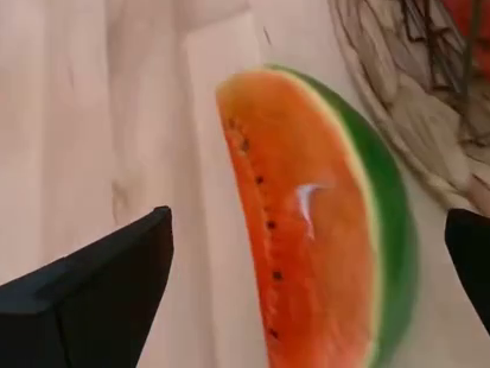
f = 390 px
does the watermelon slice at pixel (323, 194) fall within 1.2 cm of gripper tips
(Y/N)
N
